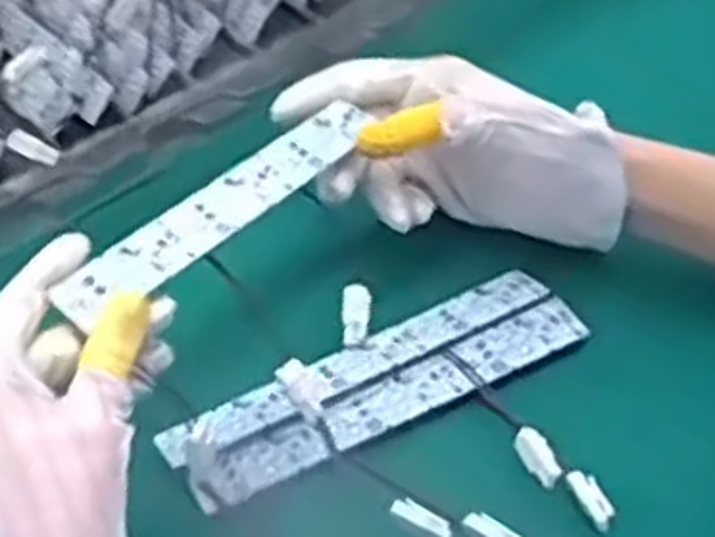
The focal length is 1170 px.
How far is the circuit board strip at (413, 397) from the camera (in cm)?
51.1
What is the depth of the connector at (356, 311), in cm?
52.9
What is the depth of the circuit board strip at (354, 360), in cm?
52.1
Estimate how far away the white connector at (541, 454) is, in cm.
47.9
